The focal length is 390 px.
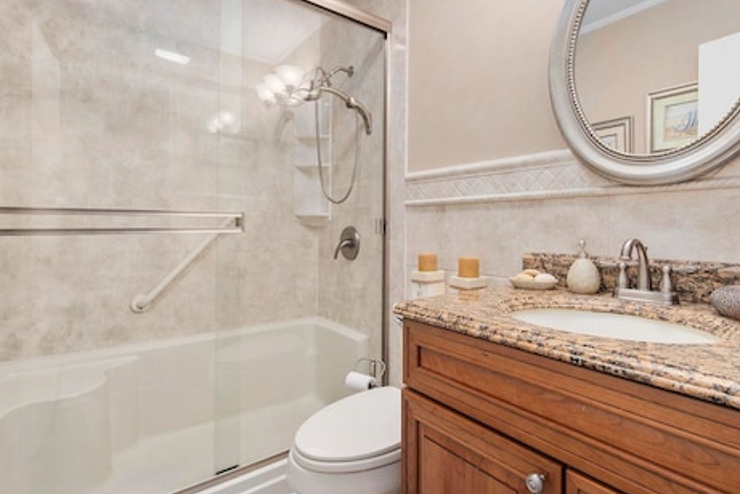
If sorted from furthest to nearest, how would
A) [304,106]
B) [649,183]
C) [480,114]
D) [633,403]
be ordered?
[304,106] > [480,114] > [649,183] > [633,403]

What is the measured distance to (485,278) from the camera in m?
1.39

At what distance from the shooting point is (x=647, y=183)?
37.6 inches

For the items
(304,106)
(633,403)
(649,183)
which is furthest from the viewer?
(304,106)

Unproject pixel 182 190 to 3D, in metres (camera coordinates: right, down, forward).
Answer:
(-0.85, -0.27, 1.87)

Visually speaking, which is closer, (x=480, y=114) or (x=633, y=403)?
(x=633, y=403)

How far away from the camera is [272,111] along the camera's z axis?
6.72 feet

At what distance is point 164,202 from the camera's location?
1854 mm

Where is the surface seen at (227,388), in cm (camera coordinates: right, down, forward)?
(-63, 64, 184)

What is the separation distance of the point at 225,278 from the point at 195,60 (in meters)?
1.03

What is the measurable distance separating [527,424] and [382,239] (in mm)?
1300

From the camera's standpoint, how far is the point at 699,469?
1.51 feet

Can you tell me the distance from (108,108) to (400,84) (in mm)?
1304

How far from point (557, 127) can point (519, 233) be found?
366 mm

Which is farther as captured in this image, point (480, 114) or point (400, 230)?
point (400, 230)

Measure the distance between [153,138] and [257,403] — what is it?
4.39ft

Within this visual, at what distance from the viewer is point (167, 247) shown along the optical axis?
1985 millimetres

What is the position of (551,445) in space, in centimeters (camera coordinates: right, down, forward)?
(31, 33, 63)

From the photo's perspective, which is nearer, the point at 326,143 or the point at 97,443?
the point at 97,443

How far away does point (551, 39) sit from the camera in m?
1.16

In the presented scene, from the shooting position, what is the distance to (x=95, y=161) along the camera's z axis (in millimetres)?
1785

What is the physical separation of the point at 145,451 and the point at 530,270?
1.74 m

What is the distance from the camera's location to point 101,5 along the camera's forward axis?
5.73ft
